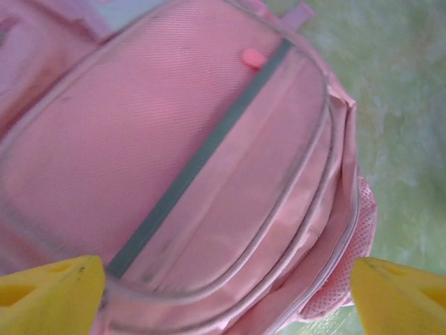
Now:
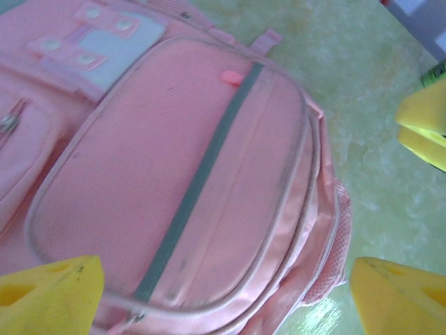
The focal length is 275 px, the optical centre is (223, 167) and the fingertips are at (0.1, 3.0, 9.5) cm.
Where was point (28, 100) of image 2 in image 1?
[18, 18]
